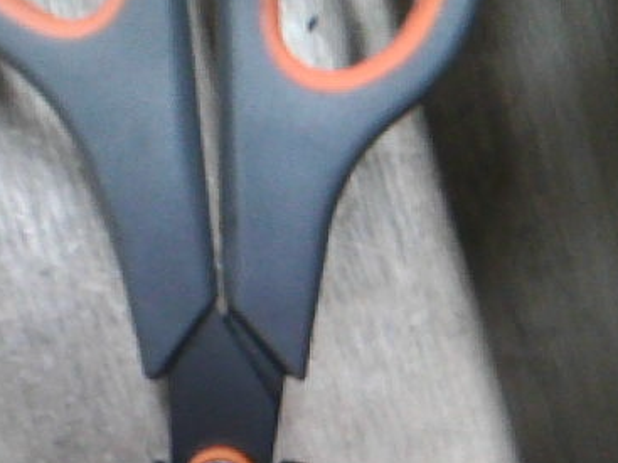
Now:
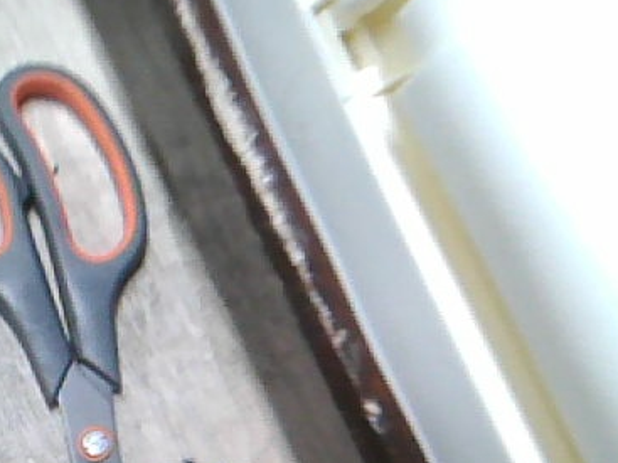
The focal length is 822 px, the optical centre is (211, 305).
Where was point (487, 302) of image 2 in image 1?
out of view
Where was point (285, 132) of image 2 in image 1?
out of view
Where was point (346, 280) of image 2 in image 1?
out of view
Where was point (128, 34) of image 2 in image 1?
out of view
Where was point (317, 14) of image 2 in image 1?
out of view
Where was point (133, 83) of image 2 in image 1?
out of view
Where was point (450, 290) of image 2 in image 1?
out of view
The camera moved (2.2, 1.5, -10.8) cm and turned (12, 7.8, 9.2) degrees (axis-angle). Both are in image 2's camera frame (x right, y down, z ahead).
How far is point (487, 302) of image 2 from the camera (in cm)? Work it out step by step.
In image 1: out of view, so can't triangulate
Depth ≈ 17.1 cm
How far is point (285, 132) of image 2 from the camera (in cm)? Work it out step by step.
In image 1: out of view, so can't triangulate
Depth ≈ 19.9 cm
